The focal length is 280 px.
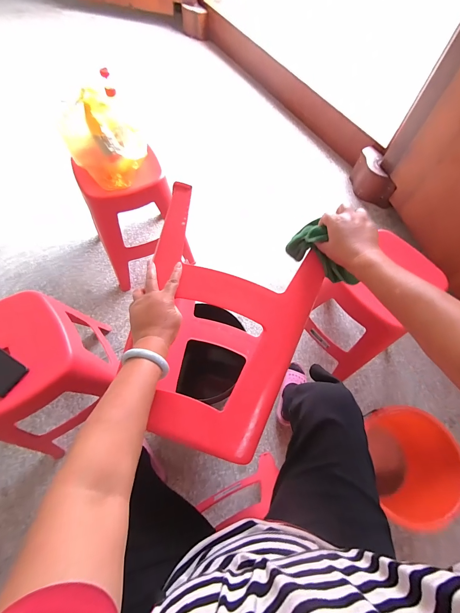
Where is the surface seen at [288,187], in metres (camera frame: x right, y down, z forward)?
(0.384, -0.787, 1.813)

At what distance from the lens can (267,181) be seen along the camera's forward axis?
1.867 m

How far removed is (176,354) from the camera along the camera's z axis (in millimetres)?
782

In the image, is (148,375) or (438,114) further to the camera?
(438,114)

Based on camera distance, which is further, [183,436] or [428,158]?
[428,158]

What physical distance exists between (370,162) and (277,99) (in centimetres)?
93.9

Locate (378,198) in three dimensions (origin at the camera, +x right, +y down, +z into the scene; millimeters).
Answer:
(801, -585, 1490)

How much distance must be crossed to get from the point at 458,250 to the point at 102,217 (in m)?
1.543

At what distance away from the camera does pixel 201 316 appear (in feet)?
2.728

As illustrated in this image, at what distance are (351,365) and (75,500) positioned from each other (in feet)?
2.831

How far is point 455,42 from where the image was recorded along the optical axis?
1.014m

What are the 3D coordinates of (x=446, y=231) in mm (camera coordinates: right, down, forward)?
(1020, -357, 1301)

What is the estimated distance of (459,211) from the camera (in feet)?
3.978

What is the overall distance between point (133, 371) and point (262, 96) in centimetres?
228.6

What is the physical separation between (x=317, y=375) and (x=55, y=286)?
45.10 inches

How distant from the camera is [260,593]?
235mm

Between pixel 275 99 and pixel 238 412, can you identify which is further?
pixel 275 99

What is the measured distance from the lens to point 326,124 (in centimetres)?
171.8

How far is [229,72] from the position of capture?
2.093 metres

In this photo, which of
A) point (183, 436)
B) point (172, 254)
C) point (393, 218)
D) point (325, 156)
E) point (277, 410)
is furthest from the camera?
point (325, 156)

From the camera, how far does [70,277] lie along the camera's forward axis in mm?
1235

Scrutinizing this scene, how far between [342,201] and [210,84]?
146.8 centimetres

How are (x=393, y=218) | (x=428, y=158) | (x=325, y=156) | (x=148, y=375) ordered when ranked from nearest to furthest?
1. (x=148, y=375)
2. (x=428, y=158)
3. (x=393, y=218)
4. (x=325, y=156)
